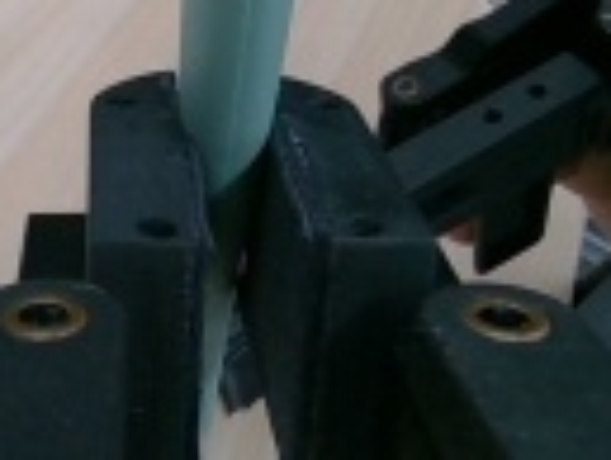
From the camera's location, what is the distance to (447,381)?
2.89 inches

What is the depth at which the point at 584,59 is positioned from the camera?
0.21 meters

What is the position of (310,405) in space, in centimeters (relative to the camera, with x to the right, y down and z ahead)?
(0.0, 1.4, 8.7)

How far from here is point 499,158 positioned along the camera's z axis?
0.20m

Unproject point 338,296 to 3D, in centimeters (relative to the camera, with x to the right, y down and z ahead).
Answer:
(0.2, 0.5, 8.3)

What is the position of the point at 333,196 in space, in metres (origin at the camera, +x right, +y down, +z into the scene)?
(0.002, -0.003, 0.089)

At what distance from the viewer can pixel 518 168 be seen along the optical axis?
209mm

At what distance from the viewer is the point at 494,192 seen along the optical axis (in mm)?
209

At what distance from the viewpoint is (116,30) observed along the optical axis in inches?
14.51

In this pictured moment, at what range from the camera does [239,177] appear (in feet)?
0.33

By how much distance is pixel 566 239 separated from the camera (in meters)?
0.39

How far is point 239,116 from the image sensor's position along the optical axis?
0.315 feet
